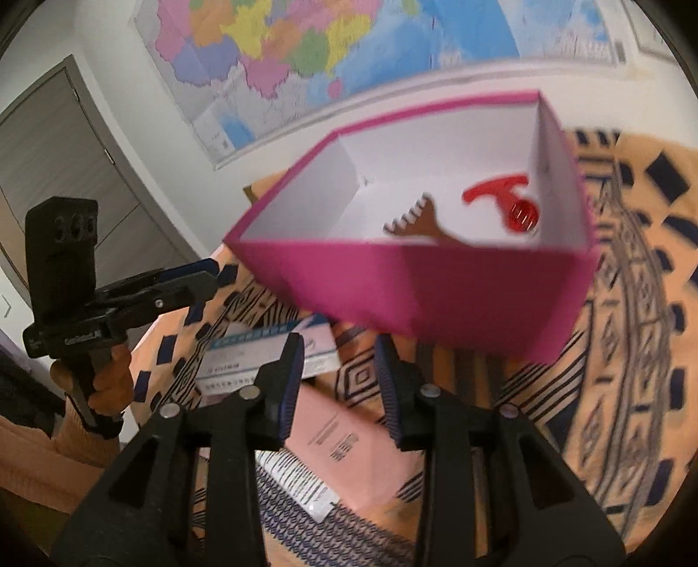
The 3D distance between the carton at pixel (262, 353) and the box at pixel (415, 284) comes to 13 cm.
The range from the camera to the point at (517, 292) is 10 cm.
Seen from the camera, the box at pixel (415, 284) lies at a depth of 14 cm.
The distance separating the pink packet at pixel (349, 441) and the patterned sachet at pixel (297, 480) is roughly 5 cm.
Relative to the camera, the carton at pixel (262, 353) sits at a depth of 20 cm.
